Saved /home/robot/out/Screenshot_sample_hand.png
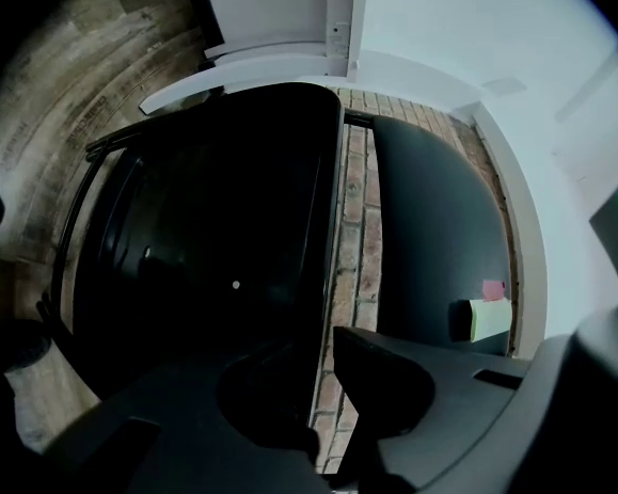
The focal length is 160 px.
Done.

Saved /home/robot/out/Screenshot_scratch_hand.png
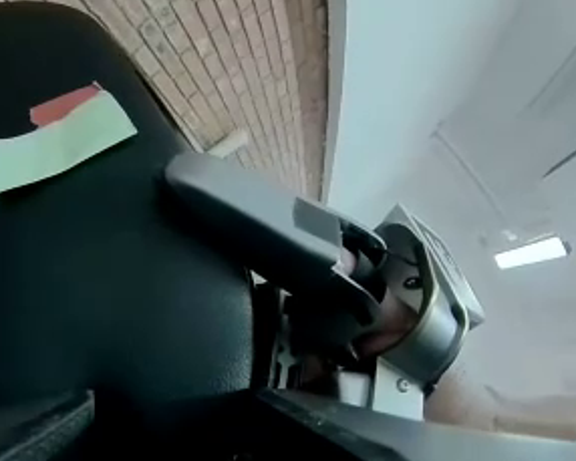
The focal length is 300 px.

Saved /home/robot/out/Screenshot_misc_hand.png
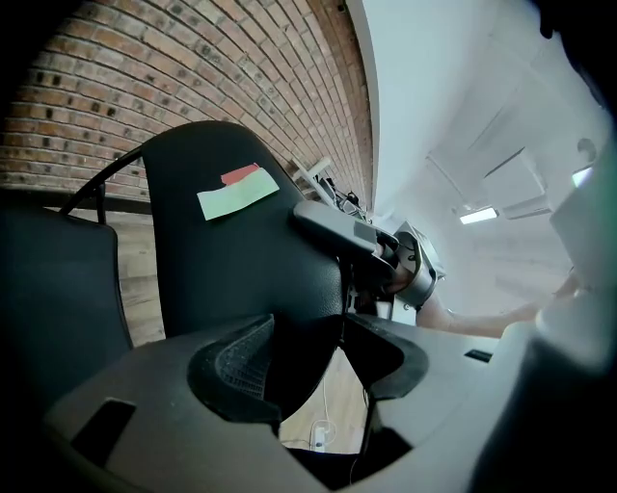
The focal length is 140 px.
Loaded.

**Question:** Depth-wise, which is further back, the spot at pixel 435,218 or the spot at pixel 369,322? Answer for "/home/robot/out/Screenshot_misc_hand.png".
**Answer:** The spot at pixel 435,218.

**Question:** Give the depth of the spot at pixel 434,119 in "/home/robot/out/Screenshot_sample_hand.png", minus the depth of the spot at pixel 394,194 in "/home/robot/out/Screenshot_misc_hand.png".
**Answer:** -2482 millimetres.

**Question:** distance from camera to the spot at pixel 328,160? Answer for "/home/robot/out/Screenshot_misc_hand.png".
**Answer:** ~1061 millimetres.

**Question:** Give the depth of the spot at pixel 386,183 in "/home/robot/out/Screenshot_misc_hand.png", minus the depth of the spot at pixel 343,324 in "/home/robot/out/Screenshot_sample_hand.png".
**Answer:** 1724 millimetres.

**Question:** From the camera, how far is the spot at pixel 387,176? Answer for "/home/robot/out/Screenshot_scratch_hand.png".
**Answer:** ~3342 millimetres.

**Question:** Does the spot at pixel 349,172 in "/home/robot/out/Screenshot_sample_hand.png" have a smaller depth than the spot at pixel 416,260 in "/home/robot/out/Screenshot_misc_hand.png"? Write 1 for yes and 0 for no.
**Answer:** 0

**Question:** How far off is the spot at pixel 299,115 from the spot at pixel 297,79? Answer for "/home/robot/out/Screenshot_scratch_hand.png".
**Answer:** ~270 millimetres.

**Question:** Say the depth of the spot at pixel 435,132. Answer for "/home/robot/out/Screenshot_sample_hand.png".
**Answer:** ~468 millimetres.

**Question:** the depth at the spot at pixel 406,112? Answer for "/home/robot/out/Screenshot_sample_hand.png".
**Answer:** ~501 millimetres.

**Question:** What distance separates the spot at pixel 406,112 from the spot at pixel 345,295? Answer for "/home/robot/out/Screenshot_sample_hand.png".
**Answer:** ~780 millimetres.

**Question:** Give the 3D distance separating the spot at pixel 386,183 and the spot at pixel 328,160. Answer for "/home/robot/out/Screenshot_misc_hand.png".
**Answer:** ~1506 millimetres.

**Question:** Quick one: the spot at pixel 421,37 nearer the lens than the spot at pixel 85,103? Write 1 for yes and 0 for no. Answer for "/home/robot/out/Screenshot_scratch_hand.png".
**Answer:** 0.

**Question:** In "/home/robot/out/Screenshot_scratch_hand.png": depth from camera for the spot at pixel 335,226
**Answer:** ~127 millimetres.

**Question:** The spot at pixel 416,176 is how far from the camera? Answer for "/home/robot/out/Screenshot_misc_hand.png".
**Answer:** ~2589 millimetres.

